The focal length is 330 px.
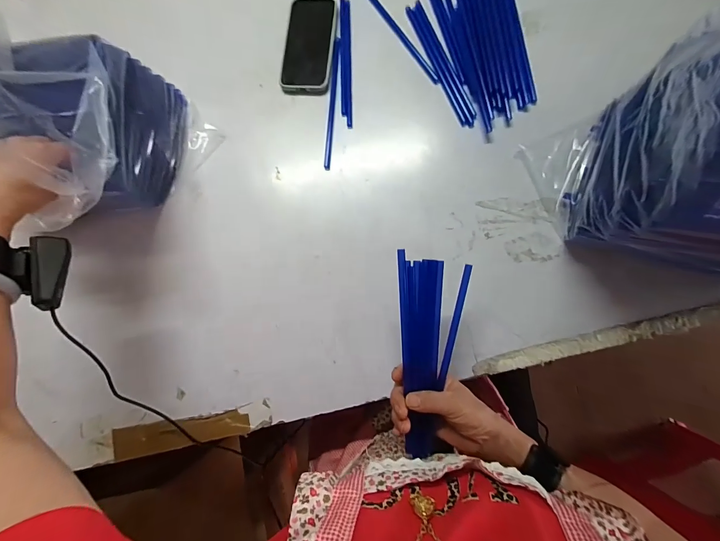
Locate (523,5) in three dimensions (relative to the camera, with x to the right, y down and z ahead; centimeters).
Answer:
(25.8, -41.7, 52.3)

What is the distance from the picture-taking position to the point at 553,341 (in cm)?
42.9

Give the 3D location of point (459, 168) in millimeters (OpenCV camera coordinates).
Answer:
(145, -148, 481)

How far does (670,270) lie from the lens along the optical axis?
0.41 metres

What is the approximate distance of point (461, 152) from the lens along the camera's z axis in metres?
0.48

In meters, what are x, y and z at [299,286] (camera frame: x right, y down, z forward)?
(-0.088, 0.024, 0.481)

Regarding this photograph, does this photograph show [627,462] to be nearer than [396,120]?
No

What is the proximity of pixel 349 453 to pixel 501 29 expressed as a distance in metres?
0.69

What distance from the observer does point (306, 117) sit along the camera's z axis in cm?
51.3

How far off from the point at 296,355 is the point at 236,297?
127mm

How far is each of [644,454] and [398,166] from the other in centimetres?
118.3

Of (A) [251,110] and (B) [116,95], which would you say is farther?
(A) [251,110]

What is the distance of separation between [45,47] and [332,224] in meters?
0.40

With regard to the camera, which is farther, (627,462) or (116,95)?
(627,462)

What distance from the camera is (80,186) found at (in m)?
0.37

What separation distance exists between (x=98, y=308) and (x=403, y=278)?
0.44 meters

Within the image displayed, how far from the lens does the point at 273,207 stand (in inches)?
19.72

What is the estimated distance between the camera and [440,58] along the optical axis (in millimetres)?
508

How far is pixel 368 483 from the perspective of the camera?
284mm

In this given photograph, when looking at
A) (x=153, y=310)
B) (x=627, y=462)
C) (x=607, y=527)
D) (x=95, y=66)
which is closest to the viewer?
(x=607, y=527)

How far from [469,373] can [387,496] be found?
0.21m

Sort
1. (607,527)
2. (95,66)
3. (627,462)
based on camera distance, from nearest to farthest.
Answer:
(607,527), (95,66), (627,462)

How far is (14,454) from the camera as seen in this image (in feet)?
0.75
